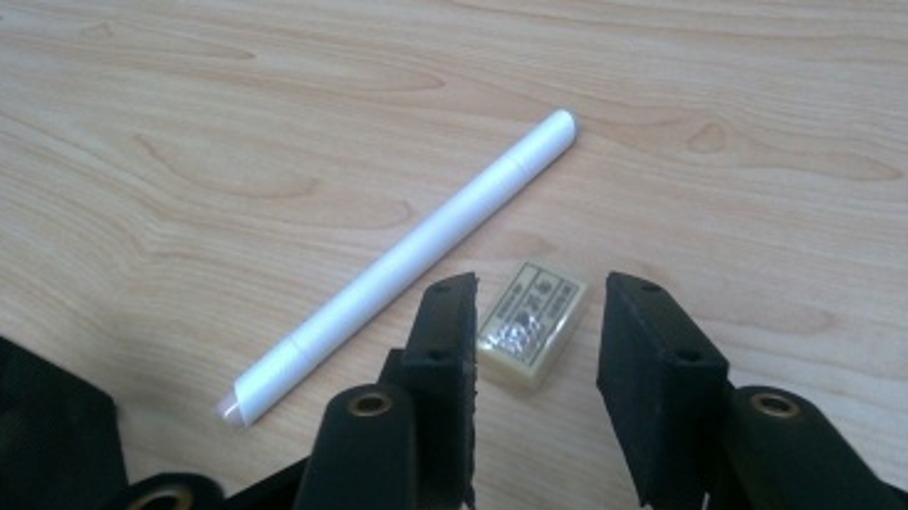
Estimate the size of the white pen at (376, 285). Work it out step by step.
True span: about 14.4 cm
Opposite edges: (226, 416), (571, 116)
Apparent span = sqrt((571 - 226)^2 + (416 - 116)^2) = 457 px
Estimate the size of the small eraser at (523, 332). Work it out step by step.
True span: about 3.3 cm
Opposite edges: (500, 374), (557, 273)
Apparent span = sqrt((557 - 500)^2 + (374 - 273)^2) = 116 px
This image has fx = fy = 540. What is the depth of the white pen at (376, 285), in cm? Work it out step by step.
Distance from the camera = focal length * true span / apparent span = 540 * 14.4 / 457 = 17.0 cm
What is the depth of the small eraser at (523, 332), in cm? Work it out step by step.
Distance from the camera = focal length * true span / apparent span = 540 * 3.3 / 116 = 15.4 cm
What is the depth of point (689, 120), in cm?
19.1
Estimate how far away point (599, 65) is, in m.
0.210
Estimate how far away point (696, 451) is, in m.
0.076
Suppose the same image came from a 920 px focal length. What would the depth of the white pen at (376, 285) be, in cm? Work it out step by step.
Distance from the camera = focal length * true span / apparent span = 920 * 14.4 / 457 = 29.0 cm
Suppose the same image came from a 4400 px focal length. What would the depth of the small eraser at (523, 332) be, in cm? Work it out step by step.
Distance from the camera = focal length * true span / apparent span = 4400 * 3.3 / 116 = 125.2 cm
